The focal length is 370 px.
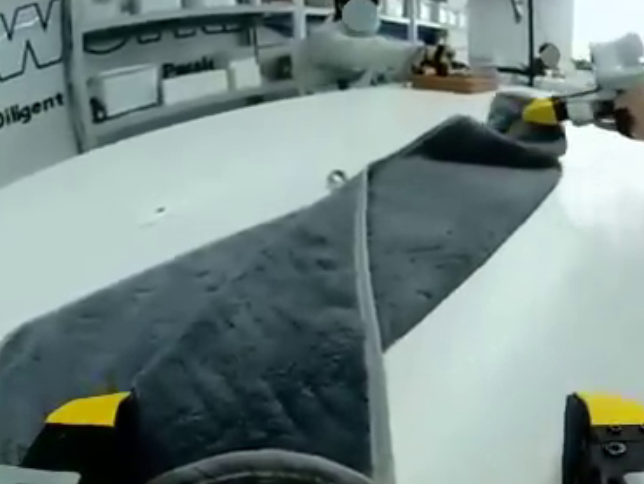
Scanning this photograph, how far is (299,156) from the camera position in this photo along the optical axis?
0.517 metres

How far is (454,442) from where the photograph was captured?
0.134 meters

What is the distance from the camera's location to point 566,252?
0.823 ft

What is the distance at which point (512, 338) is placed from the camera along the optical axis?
0.601 ft

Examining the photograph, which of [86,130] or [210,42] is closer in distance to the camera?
[86,130]

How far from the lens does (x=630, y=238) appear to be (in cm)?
25.7

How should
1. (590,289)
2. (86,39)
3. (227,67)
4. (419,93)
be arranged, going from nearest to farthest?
(590,289), (419,93), (86,39), (227,67)

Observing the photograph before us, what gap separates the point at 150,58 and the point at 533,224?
270.3cm

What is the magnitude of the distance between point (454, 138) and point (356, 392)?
1.089 ft

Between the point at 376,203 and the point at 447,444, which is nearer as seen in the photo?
the point at 447,444

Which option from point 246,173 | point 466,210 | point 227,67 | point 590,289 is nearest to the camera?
point 590,289

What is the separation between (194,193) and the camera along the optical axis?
1.378 feet

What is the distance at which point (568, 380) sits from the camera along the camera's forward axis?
14.9cm

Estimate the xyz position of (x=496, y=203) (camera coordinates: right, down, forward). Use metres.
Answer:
(0.163, -0.036, 0.319)

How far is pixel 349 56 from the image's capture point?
4.729 feet

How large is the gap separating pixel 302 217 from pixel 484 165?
0.787 feet

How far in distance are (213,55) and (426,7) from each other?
7.654 ft

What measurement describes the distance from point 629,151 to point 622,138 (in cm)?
12.9

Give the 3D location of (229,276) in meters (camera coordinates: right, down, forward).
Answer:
(-0.061, 0.023, 0.238)

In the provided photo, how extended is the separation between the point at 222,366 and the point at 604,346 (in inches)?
8.16

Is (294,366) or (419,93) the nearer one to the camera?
(294,366)

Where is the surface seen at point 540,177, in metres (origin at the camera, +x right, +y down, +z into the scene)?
(0.257, -0.077, 0.380)

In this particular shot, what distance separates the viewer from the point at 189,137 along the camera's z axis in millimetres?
751
